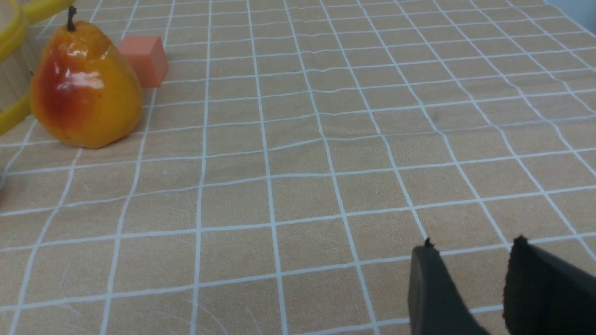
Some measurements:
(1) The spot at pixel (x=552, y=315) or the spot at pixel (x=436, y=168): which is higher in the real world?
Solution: spot at pixel (x=552, y=315)
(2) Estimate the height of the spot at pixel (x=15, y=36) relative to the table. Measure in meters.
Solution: 0.06
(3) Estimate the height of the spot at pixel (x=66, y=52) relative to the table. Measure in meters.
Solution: 0.08
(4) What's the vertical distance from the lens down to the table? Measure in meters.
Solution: 0.21
